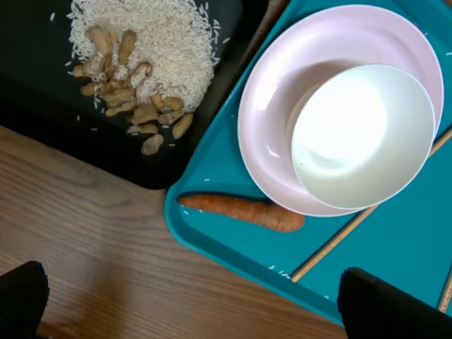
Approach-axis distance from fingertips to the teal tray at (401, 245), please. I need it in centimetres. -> 20.0 cm
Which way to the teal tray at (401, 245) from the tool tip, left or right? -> right
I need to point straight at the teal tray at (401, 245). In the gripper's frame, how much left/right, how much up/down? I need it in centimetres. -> right by 23.4 cm, down by 15.4 cm
